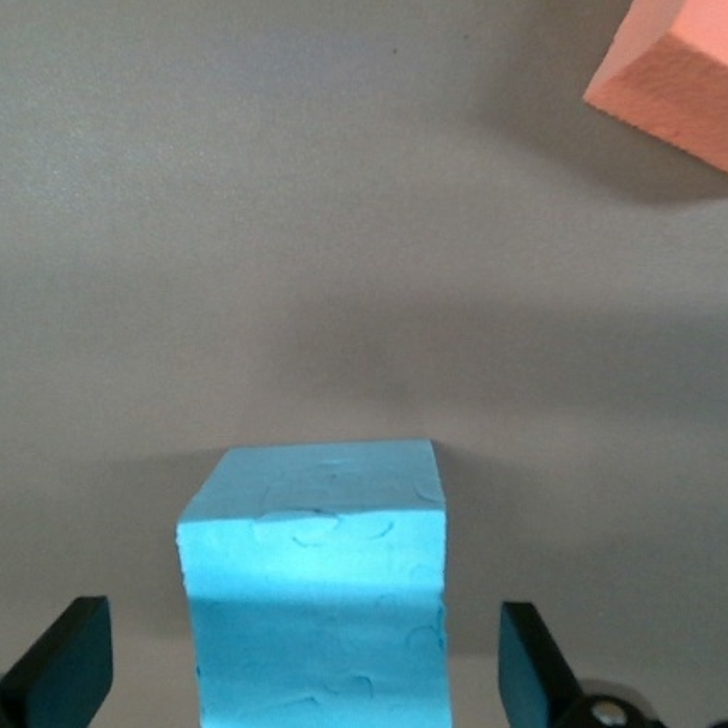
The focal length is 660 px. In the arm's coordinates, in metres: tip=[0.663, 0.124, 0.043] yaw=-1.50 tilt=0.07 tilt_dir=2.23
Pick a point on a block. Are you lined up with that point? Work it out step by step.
Block: at (310, 544)
Where the gripper would land: (311, 615)
Offset right in the image ≈ 0.002 m
Offset up in the image ≈ 0.024 m
Image right, in the arm's axes = (cos(yaw), sin(yaw)) = (cos(-1.50), sin(-1.50)) = (0.071, -0.997)
Image up, in the arm's axes = (-sin(yaw), cos(yaw)) = (0.997, 0.071)
Move = offset right × image right + offset up × image up = 0.002 × (0.071, -0.997) + 0.024 × (0.997, 0.071) = (0.024, 0.000) m
New position = tip + move = (0.663, 0.124) + (0.024, 0.000) = (0.687, 0.124) m
Distance to move = √(0.024² + 0.000²) = 0.024 m
Lined up (within 0.02 m)? 0.024 ≥ 0.02, so no
